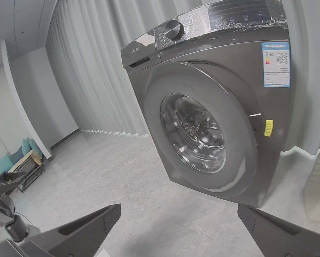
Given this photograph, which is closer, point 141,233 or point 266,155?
point 266,155

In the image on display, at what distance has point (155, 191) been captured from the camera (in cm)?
80.2

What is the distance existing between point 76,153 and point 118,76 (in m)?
1.566

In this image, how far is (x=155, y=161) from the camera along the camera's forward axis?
111.7 centimetres

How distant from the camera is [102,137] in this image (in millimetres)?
2257

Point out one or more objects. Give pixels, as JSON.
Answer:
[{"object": "machine", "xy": [214, 116]}]

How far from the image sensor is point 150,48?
15.94 inches

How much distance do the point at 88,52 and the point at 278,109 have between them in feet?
6.658

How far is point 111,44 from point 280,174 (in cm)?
187.3

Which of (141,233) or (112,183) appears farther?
(112,183)

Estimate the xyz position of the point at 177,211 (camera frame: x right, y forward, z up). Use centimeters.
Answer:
(9.3, 61.7, -47.2)

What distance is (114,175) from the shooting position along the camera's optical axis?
1.135 meters

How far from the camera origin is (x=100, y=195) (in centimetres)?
93.9

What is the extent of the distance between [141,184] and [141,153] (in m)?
0.441

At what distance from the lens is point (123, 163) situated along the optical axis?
1.266 m

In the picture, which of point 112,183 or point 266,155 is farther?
point 112,183

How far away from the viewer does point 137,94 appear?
0.582m

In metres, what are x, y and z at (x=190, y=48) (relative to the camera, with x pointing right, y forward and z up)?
(0.081, 0.324, 0.234)
